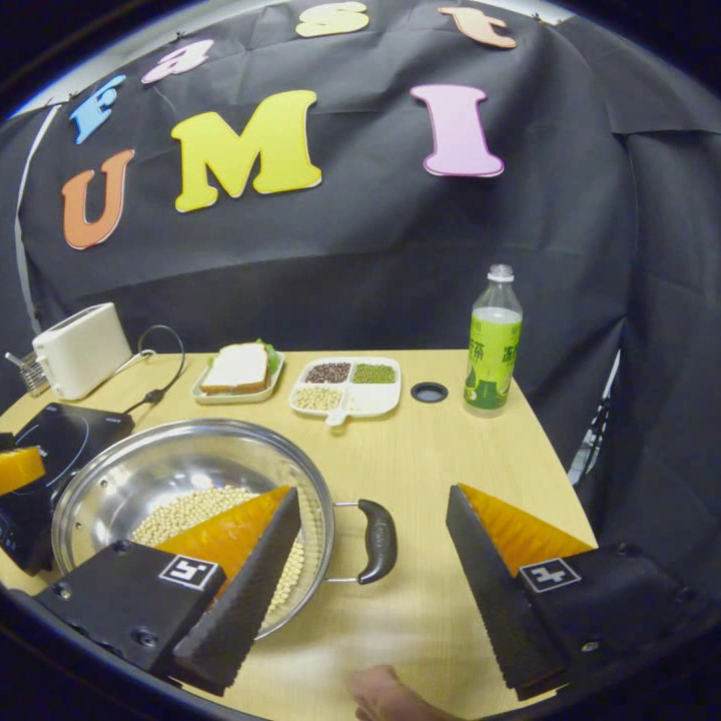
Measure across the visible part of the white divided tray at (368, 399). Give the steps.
Real span: about 16.4 cm
Edges: (291, 391), (401, 391)
Apparent span = 401 - 291 = 110 px
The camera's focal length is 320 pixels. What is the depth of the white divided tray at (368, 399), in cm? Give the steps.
Depth = focal length * real span / apparent span = 320 * 16.4 / 110 = 47.7 cm
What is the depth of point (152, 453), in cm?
29.2
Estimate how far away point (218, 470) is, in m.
0.31
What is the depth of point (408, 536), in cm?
25.6
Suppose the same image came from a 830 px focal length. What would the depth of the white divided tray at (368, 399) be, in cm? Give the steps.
Depth = focal length * real span / apparent span = 830 * 16.4 / 110 = 123.7 cm
